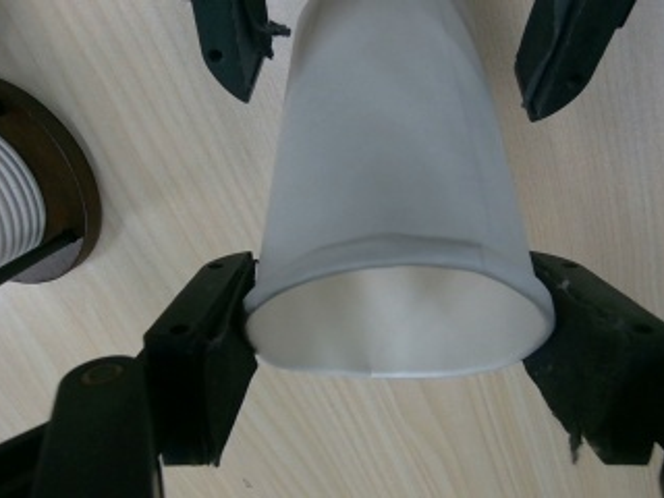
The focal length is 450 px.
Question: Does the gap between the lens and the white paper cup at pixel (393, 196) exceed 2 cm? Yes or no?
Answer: Yes.

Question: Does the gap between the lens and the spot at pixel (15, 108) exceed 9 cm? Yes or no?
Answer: Yes.

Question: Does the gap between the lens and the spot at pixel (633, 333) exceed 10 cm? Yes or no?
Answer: No.

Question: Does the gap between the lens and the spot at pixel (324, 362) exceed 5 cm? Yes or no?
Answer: Yes.

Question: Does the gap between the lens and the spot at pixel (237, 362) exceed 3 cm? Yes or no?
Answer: Yes.

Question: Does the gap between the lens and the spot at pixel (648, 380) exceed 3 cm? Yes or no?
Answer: Yes.

